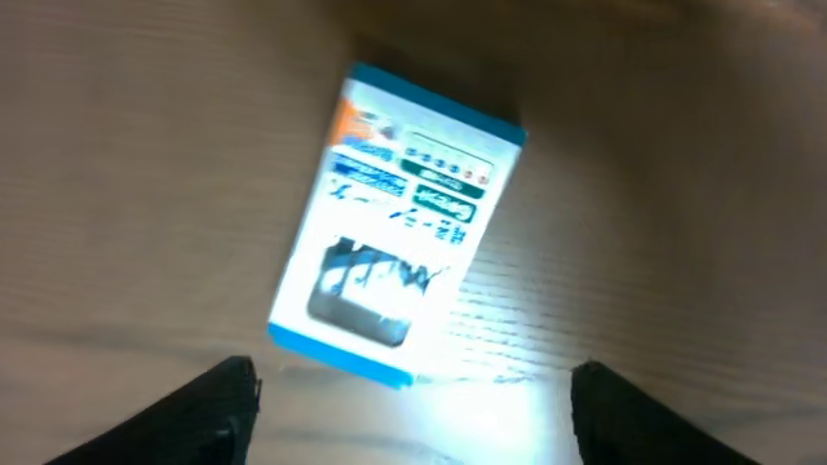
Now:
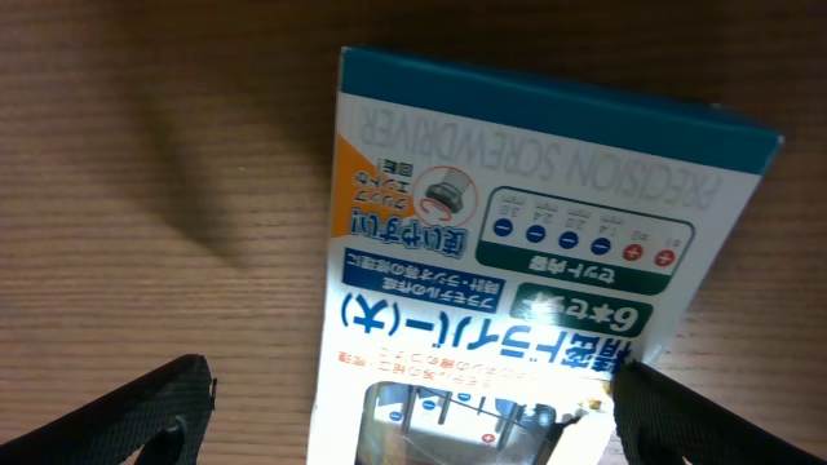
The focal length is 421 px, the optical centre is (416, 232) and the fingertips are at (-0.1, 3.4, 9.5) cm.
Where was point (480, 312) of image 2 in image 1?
[394, 197]
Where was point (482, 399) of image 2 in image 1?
[391, 255]
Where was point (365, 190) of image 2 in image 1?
[352, 124]
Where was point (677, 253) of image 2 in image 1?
[487, 178]
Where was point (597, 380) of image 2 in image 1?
[451, 249]
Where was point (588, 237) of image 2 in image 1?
[449, 163]
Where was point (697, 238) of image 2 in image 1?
[495, 171]
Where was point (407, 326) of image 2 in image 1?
[357, 199]
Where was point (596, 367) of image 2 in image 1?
[450, 241]
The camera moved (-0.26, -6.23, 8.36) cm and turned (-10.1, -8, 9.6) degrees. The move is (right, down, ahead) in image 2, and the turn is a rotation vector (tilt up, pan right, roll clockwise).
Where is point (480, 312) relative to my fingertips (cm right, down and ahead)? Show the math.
Match in image 1: (394, 197)
Lens distortion: small
Without the rotation = (394, 197) rotated by (10.1, 8, -9.6) degrees = (441, 120)
Shift in y = 120 − 312 = -192 px
Pixels from centre = 120 − 232 = -112 px
Depth = (focal length × move down − pixels from centre × move ahead) ÷ shift = (421 × (-6.23) − (-112) × 8.36) ÷ (-192) = (-2622.83 − (-936.32)) ÷ (-192) = -1686.51 ÷ (-192) = 8.8 cm
Right of the camera = (x − centre x) × depth ÷ focal length = (480 − 416) × 8.8 ÷ 421 = 1.3 cm
Down from the camera = (y − centre y) × depth ÷ focal length = (312 − 232) × 8.8 ÷ 421 = 1.7 cm
From the fingertips = (right, down, depth) − fingertips = (1.3, 1.7, 8.8) − (-0.1, 3.4, 9.5) = (1.4, -1.7, -0.7) cm
Between the fingers? no
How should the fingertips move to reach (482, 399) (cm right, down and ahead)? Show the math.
Match in image 1: (391, 255)
Lens distortion: small
Without the rotation = (391, 255) rotated by (10.1, 8, -9.6) degrees = (448, 180)
Shift in y = 180 − 399 = -219 px
Pixels from centre = 180 − 232 = -52 px
Depth = (focal length × move down − pixels from centre × move ahead) ÷ shift = (421 × (-6.23) − (-52) × 8.36) ÷ (-219) = (-2622.83 − (-434.72)) ÷ (-219) = -2188.11 ÷ (-219) = 10.0 cm
Right of the camera = (x − centre x) × depth ÷ focal length = (482 − 416) × 10.0 ÷ 421 = 1.6 cm
Down from the camera = (y − centre y) × depth ÷ focal length = (399 − 232) × 10.0 ÷ 421 = 4.0 cm
From the fingertips = (right, down, depth) − fingertips = (1.6, 4.0, 10.0) − (-0.1, 3.4, 9.5) = (1.7, 0.6, 0.5) cm
Between the fingers? yes
